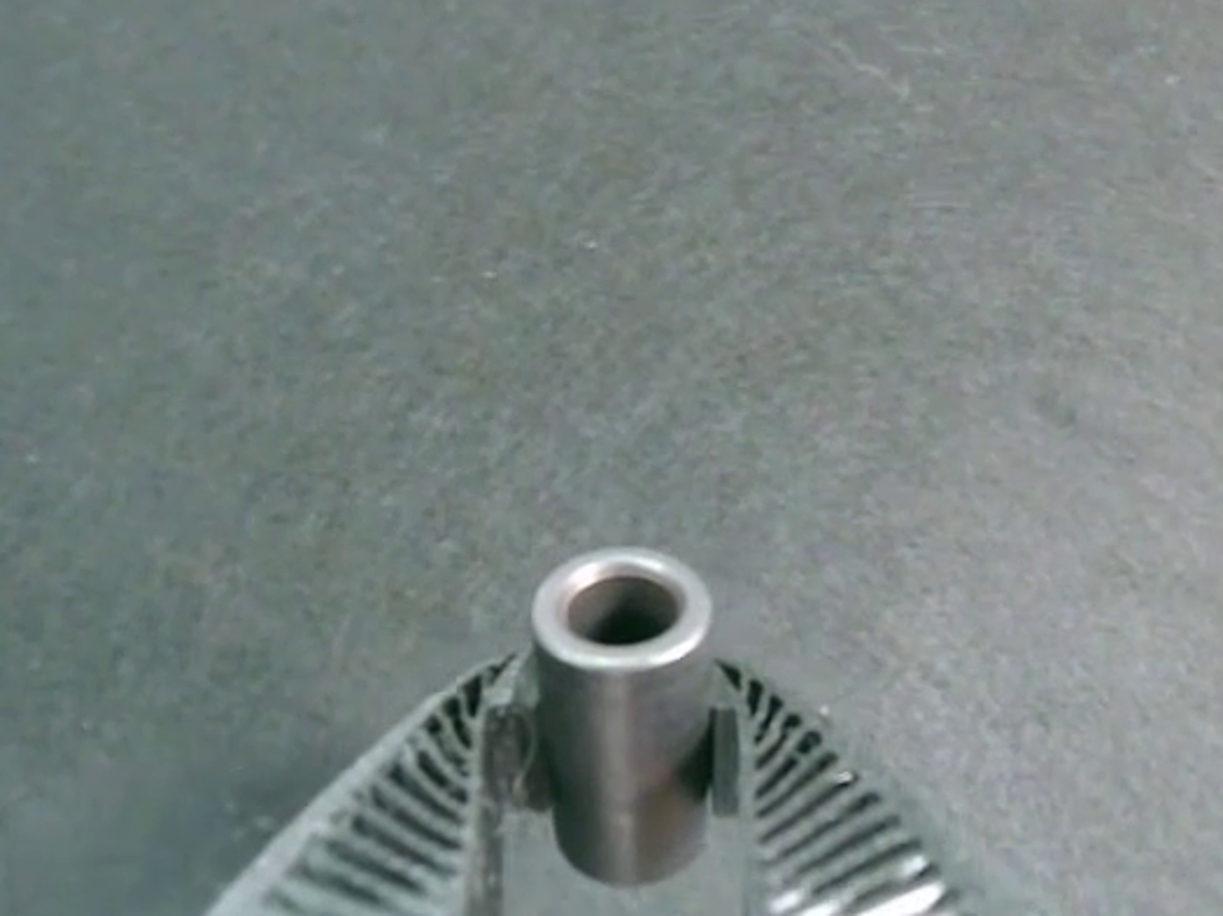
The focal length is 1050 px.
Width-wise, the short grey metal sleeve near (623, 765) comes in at 19 millimeters.
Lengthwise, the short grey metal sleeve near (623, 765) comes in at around 42 millimeters.
